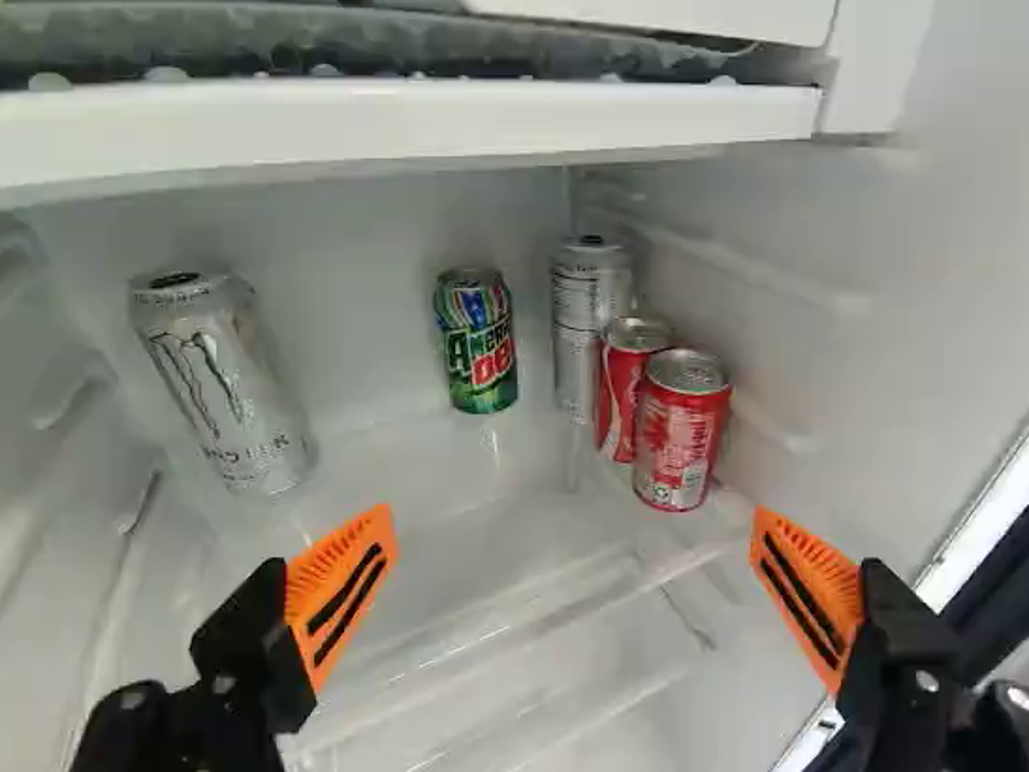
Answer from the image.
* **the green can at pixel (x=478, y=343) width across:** 6 cm
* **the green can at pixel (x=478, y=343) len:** 13 cm
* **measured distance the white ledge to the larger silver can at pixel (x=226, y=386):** 25 cm
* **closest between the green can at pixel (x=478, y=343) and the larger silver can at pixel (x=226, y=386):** the larger silver can
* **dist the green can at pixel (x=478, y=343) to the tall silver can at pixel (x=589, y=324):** 9 cm
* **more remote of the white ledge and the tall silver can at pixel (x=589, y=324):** the tall silver can
